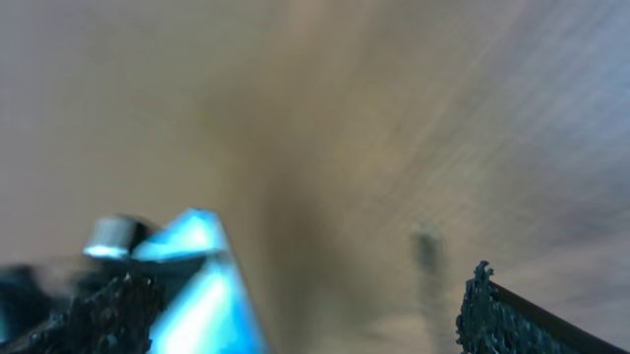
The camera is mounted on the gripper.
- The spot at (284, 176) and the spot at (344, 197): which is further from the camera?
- The spot at (284, 176)
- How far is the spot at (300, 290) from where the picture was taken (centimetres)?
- About 39.6 centimeters
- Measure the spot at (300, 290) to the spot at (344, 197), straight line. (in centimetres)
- About 15.4 centimeters
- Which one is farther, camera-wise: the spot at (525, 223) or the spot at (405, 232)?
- The spot at (405, 232)
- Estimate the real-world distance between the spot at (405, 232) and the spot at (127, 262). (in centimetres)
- About 23.4 centimeters
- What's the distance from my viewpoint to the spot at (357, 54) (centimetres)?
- About 28.5 centimeters
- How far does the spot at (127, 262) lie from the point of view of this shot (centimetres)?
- About 27.1 centimeters
